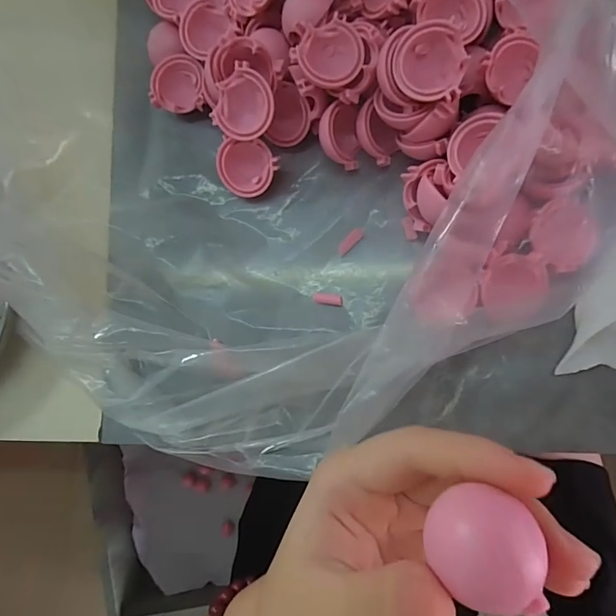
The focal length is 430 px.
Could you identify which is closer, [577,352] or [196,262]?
[577,352]

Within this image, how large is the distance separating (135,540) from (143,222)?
37.82 inches

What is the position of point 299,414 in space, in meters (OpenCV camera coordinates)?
(-0.004, 0.051, 0.202)

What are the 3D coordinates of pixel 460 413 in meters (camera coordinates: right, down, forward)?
(0.072, 0.049, 0.200)

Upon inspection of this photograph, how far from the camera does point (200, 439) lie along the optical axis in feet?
0.71

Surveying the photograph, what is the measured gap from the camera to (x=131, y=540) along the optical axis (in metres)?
0.93

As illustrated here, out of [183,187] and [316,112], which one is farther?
[183,187]

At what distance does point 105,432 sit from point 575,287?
0.790ft

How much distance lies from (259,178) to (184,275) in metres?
0.06

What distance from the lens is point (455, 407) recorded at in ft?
0.66

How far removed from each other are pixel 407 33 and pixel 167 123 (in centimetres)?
13.6

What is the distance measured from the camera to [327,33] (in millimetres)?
191

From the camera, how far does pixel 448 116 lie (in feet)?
0.59

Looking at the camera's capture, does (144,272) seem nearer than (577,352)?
No

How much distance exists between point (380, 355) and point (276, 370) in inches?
2.04

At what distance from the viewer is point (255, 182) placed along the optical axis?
0.22 meters

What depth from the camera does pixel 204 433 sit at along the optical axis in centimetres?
21.5

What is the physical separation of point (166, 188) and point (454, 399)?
0.596ft

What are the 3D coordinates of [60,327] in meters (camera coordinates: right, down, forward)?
(-0.118, 0.009, 0.202)

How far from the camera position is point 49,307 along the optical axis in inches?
7.82

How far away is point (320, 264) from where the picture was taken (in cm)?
21.7
